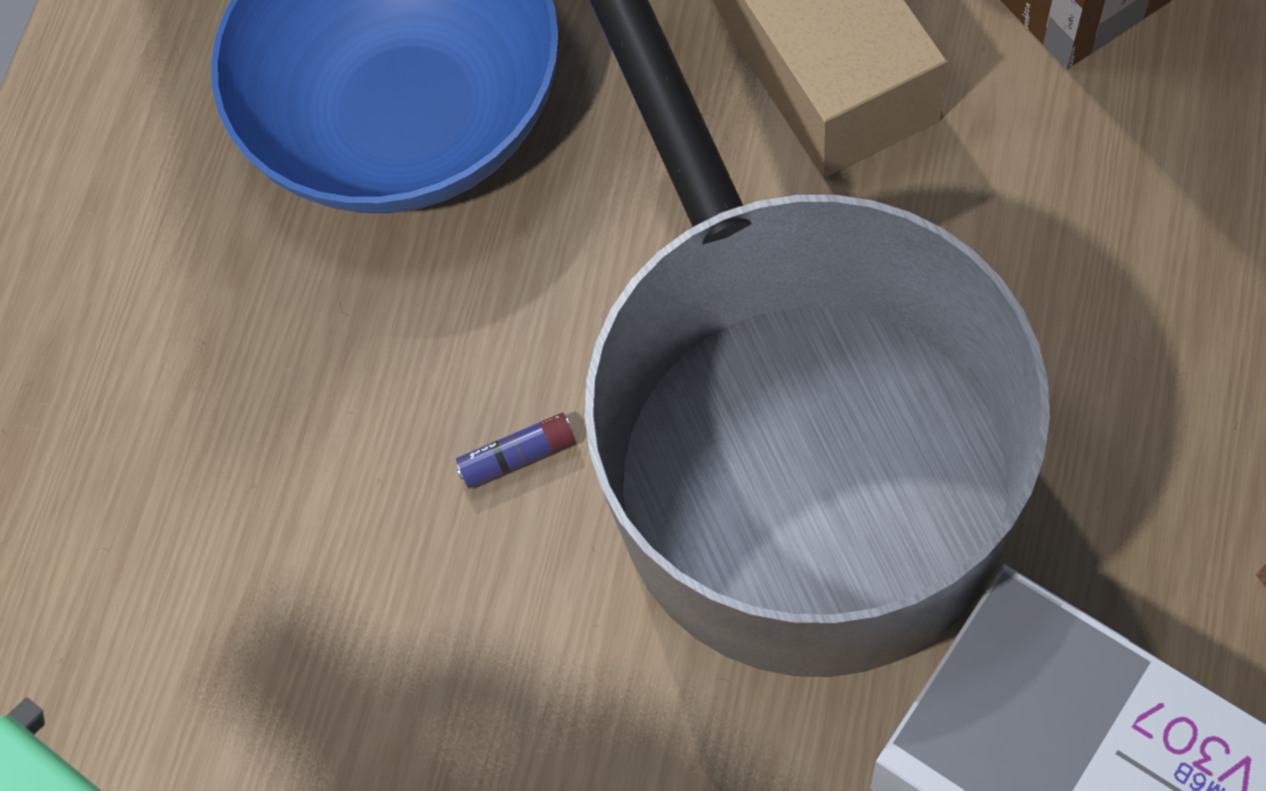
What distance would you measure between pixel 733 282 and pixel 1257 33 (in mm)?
278

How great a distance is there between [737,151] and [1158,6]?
20.5 cm

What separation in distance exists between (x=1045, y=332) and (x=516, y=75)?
267 millimetres

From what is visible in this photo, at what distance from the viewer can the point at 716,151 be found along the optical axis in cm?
67.5

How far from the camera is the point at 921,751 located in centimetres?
61.4

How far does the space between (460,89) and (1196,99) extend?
0.34 meters

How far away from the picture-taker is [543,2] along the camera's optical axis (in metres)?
0.77

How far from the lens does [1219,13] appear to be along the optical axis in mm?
787

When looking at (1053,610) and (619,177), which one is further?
(619,177)

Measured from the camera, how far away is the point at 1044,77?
78.2 centimetres

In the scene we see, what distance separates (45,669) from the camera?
719 mm

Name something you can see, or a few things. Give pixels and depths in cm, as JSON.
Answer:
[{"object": "battery", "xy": [515, 450], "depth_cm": 72.2}, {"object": "bowl", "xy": [382, 93], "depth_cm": 80.7}]

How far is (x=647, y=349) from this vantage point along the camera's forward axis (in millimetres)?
704

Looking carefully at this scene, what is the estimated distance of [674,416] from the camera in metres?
0.73

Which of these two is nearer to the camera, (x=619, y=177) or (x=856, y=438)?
(x=856, y=438)

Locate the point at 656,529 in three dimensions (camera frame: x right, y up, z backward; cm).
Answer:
(1.0, -5.6, -71.3)

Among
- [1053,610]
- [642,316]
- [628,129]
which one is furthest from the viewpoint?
[628,129]

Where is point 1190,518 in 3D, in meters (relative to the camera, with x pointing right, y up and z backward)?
(0.227, -0.050, -0.699)
